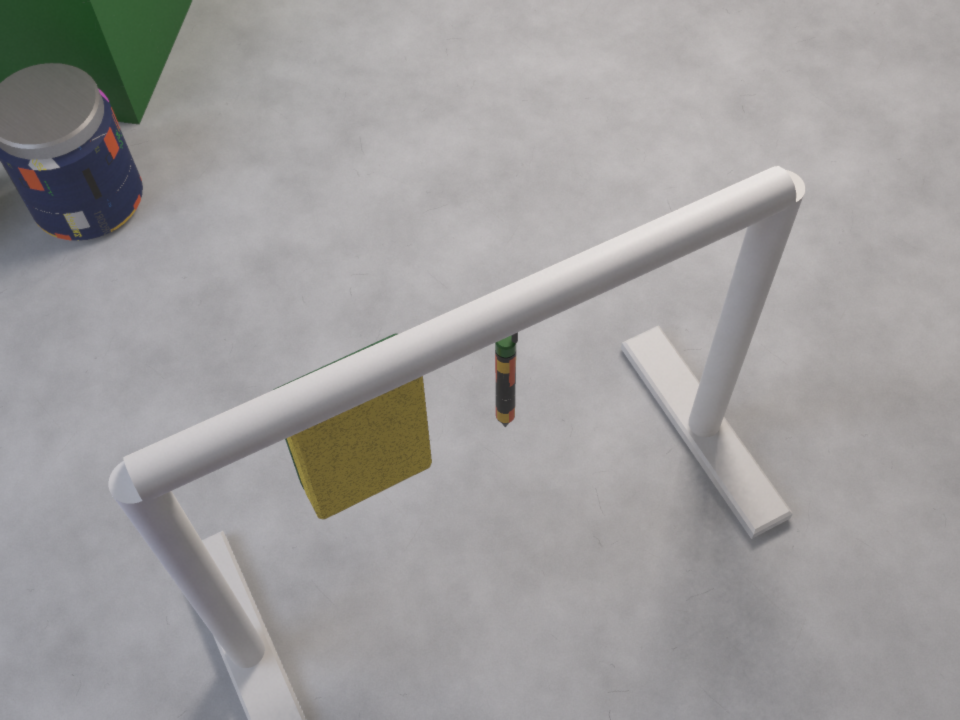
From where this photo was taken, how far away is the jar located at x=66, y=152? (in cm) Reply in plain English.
Approximately 78.4cm.
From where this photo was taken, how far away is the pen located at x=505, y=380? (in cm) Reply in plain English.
Approximately 56.7cm.
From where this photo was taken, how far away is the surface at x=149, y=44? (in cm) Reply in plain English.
Approximately 91.7cm.
